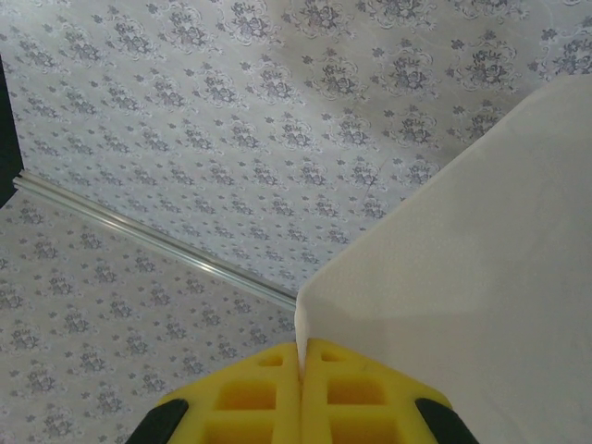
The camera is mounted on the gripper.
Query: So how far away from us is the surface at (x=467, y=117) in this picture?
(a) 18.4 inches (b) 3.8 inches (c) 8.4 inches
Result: a
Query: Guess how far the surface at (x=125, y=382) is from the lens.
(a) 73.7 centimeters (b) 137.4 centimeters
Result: a
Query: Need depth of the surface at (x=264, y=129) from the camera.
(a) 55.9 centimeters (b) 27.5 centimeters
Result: a
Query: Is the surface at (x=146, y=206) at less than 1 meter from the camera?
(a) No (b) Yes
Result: b
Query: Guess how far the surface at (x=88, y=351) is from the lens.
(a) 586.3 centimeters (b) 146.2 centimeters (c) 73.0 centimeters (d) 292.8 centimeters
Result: c
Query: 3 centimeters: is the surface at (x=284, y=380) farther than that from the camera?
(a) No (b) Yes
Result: b
